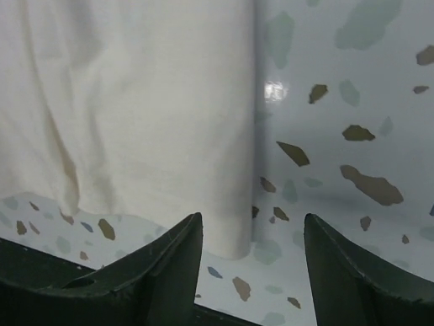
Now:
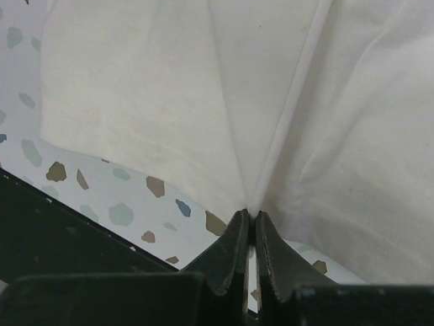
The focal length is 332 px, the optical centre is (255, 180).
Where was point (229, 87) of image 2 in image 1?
[52, 137]
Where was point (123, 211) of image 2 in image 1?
[62, 241]
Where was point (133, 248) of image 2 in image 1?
[79, 267]
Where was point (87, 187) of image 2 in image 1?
[38, 232]
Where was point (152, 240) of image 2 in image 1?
[86, 257]
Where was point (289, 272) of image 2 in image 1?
on the gripper
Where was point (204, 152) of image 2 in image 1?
[64, 183]
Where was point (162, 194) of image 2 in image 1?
[72, 221]
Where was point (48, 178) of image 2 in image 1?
[19, 233]
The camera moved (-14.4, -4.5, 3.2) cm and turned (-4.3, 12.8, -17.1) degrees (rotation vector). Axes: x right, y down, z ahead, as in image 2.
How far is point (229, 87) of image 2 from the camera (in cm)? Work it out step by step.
Same point in image 1: (52, 137)
Lens distortion: small
Corrected for the turn = (52, 137) rotated by (4.3, -12.8, 17.1) degrees = (-41, 18)
Parallax in x = -41 - 229 = -270 px
Pixels from centre = -41 - 255 = -296 px
Depth = (focal length * move right - pixels from centre * move ahead) / parallax = (332 * (-14.4) - (-296) * 3.2) / (-270) = (-4780.8 - (-947.2)) / (-270) = -3833.6 / (-270) = 14.2 cm
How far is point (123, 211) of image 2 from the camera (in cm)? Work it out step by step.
Same point in image 1: (62, 241)
Lens distortion: small
Corrected for the turn = (62, 241) rotated by (4.3, -12.8, 17.1) degrees = (-60, 143)
Parallax in x = -60 - 123 = -183 px
Pixels from centre = -60 - 255 = -315 px
Depth = (focal length * move right - pixels from centre * move ahead) / parallax = (332 * (-14.4) - (-315) * 3.2) / (-183) = (-4780.8 - (-1008)) / (-183) = -3772.8 / (-183) = 20.6 cm
